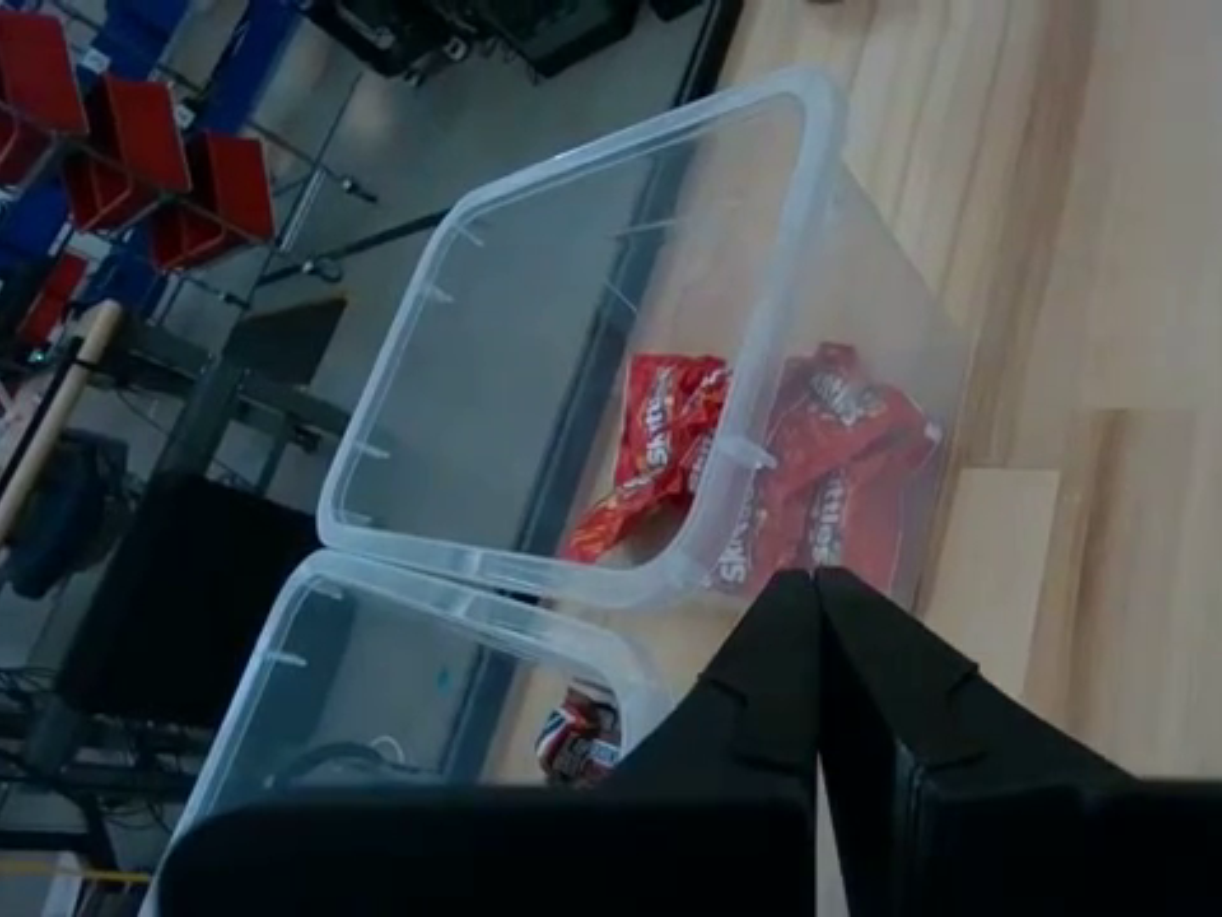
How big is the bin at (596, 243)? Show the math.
True size ≈ 26.9 cm
Opposite edges: (413, 278), (958, 393)
Size in pixels = √((958 − 413)² + (393 − 278)²) = 557 px
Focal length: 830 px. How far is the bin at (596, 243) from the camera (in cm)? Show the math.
Depth = focal length × true size / size in pixels = 830 × 26.9 / 557 = 40.1 cm
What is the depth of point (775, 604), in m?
0.092
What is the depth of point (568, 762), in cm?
39.6
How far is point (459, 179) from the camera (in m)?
3.139
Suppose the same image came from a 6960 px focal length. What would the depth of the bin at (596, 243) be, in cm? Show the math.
Depth = focal length × true size / size in pixels = 6960 × 26.9 / 557 = 336.1 cm
